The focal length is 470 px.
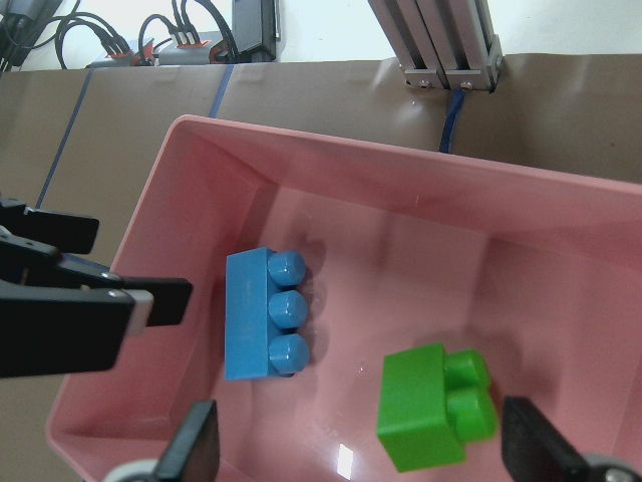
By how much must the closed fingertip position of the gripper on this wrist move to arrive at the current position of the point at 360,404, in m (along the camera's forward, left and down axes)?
(0.160, -0.014, 0.054)

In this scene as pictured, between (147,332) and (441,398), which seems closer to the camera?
(441,398)

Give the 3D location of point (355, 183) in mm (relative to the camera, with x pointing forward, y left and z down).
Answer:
(319, -22, -40)

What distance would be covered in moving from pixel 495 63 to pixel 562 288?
0.160m

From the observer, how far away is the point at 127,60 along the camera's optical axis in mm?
651

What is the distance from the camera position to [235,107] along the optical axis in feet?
1.516

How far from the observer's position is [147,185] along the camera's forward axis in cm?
33.1

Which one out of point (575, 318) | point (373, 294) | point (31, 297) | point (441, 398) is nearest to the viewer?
point (31, 297)

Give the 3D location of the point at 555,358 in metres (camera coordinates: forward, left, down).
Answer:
(0.274, -0.136, 0.069)

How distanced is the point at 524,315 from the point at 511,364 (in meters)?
0.031

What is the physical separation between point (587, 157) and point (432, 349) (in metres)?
0.166

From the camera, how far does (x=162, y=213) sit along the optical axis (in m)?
0.344

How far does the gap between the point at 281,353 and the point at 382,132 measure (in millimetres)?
190

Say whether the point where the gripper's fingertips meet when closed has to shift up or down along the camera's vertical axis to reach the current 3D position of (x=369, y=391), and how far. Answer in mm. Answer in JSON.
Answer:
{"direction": "down", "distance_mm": 45}

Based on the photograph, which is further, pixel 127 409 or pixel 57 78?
pixel 57 78

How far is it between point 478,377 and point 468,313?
0.067m

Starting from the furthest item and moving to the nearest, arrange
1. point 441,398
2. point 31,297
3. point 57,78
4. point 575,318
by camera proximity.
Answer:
point 57,78 > point 575,318 > point 441,398 > point 31,297

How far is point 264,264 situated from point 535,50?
0.306 meters

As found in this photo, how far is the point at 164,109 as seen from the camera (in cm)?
51.4

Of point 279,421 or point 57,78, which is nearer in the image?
point 279,421

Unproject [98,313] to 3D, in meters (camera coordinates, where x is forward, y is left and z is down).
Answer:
(0.163, 0.079, 0.025)

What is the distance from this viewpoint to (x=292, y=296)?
0.337 metres

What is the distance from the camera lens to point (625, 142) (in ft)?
0.954

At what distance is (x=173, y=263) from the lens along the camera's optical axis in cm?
36.3

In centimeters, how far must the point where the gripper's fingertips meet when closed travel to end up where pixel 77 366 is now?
9.8

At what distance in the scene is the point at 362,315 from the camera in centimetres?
33.7

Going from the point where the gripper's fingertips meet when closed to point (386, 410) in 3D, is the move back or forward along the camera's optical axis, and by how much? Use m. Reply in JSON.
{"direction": "forward", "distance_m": 0.086}
